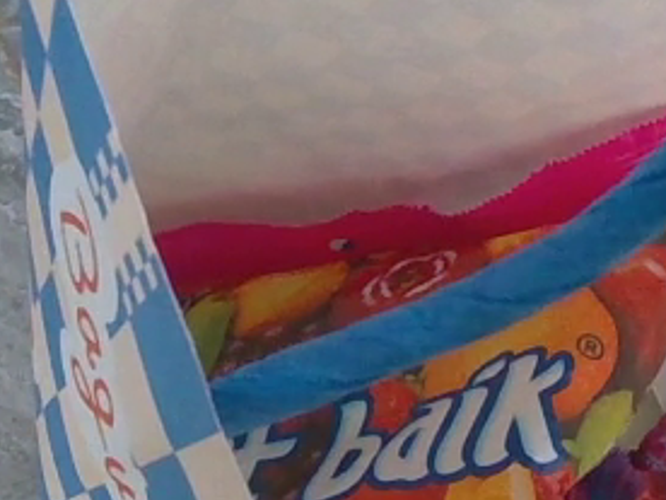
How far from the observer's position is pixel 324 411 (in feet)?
0.748

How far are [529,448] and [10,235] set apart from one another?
224 mm

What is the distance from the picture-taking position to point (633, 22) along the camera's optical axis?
0.184m

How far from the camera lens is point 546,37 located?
0.627 feet

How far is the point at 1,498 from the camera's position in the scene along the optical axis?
1.027ft

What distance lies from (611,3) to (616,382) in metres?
0.076

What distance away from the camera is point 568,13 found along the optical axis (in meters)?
0.181

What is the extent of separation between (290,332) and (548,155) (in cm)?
8.0

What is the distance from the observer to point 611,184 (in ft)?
0.755

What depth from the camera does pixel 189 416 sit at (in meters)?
0.086

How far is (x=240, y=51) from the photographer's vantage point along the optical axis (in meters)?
0.207

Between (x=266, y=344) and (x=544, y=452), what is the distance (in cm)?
9.4

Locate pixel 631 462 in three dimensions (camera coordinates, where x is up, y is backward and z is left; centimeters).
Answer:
(-7.0, -30.5, -9.9)

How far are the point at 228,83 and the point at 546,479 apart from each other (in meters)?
0.113

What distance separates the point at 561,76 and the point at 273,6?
6.3 cm

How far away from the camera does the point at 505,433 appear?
0.612 ft

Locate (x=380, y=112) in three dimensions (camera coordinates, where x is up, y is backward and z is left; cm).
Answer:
(3.2, -23.0, -1.1)

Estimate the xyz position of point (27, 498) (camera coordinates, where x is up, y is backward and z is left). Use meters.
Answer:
(-0.084, -0.315, 0.103)
